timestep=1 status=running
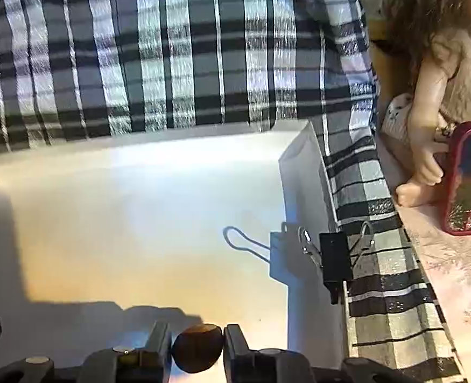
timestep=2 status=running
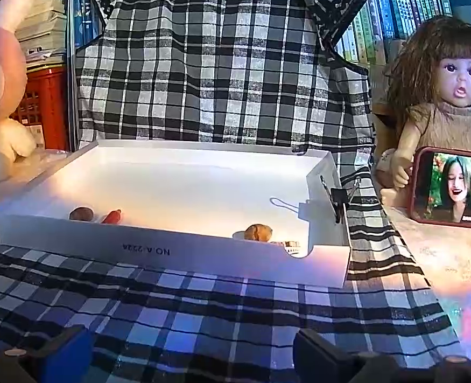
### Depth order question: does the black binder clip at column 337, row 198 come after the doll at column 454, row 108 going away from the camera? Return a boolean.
False

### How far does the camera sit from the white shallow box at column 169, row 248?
28.9 centimeters.

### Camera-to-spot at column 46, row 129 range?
57.5 centimeters.

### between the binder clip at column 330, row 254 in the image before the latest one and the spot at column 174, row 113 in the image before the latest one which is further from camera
The spot at column 174, row 113 in the image before the latest one.

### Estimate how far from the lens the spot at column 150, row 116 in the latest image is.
50.5 centimeters.

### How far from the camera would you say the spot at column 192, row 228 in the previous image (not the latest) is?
27.1 centimeters.

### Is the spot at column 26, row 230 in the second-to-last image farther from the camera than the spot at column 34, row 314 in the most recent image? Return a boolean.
True

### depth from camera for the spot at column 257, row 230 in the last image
32.4 centimeters.

